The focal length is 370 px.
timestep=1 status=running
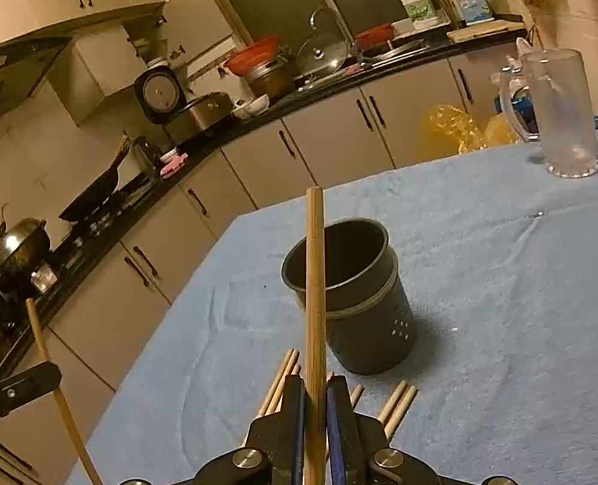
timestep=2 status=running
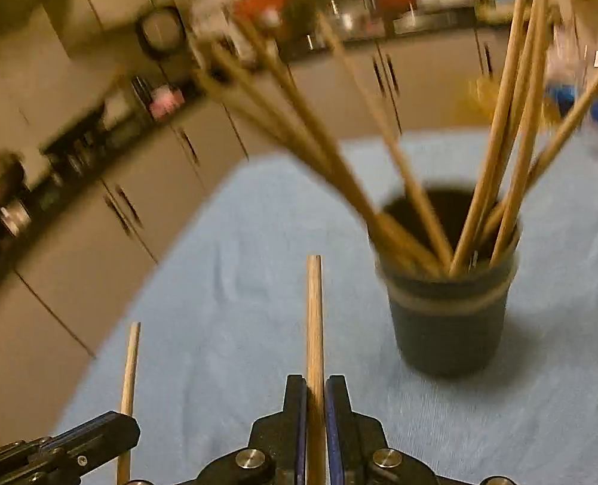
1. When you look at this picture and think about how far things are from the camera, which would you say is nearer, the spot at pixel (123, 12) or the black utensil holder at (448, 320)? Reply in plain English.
Looks like the black utensil holder at (448, 320).
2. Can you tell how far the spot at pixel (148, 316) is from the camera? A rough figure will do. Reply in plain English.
Depth: 15 inches.
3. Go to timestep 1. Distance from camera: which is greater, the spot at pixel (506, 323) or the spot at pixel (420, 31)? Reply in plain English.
Farther: the spot at pixel (420, 31)
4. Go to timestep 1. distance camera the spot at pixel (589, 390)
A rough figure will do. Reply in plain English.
7 inches from the camera.
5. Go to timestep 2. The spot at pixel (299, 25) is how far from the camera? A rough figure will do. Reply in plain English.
Roughly 63 inches from the viewpoint.
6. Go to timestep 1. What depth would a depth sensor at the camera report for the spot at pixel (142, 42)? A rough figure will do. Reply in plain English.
I'd estimate 69 inches.
